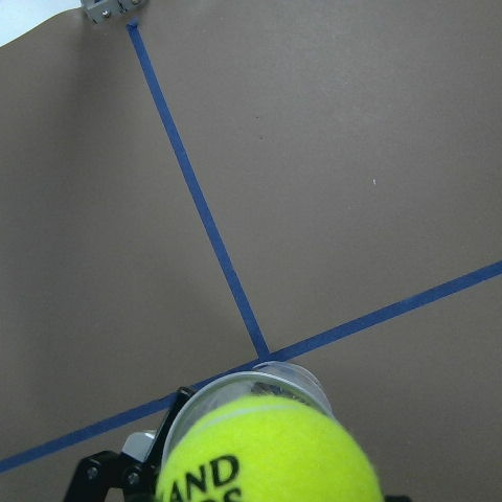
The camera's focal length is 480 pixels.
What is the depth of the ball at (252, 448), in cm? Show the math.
Actual span ≈ 5.3 cm
Edge pixels: (175, 448), (360, 448)
Span in pixels = 360 - 175 = 185 px
Depth = focal length · actual span / span in pixels = 480 · 5.3 / 185 = 13.8 cm
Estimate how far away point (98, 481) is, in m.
0.214
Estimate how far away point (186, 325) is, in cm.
41.8
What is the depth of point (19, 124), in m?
0.484
